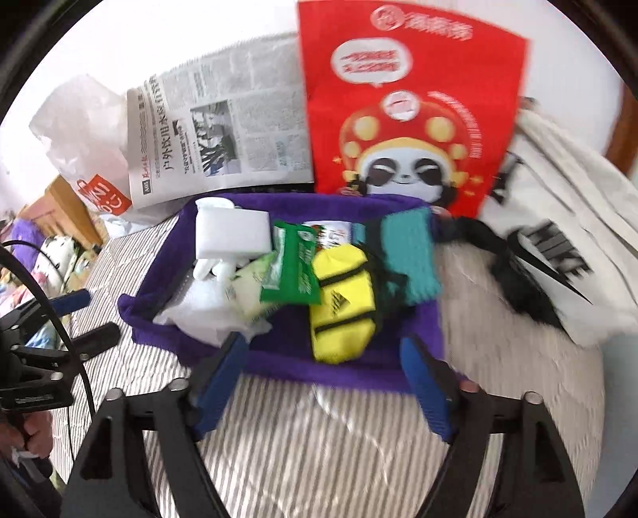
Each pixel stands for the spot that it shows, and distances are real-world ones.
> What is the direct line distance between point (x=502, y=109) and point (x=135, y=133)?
464 mm
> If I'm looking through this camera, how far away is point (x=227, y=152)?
279 mm
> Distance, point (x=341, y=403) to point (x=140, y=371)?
238 mm
